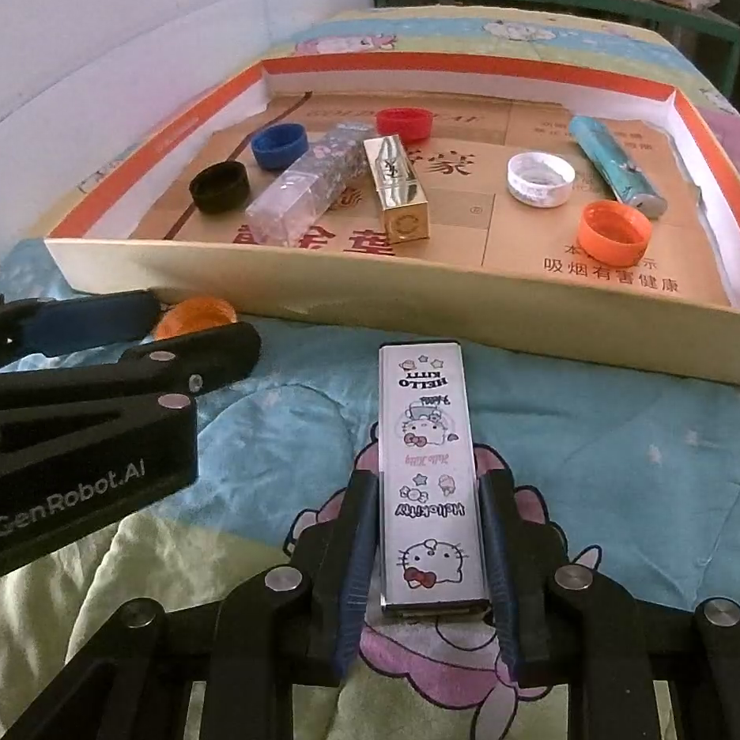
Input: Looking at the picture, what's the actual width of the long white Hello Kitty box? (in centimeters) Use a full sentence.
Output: In reality, the long white Hello Kitty box is 2.4 centimetres wide.
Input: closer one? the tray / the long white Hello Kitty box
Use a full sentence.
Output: Looking at the tray and the long white Hello Kitty box, what sits nearer the lens is the long white Hello Kitty box.
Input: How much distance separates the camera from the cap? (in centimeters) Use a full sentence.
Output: Measured from the camera, the cap is 15.7 centimetres away.
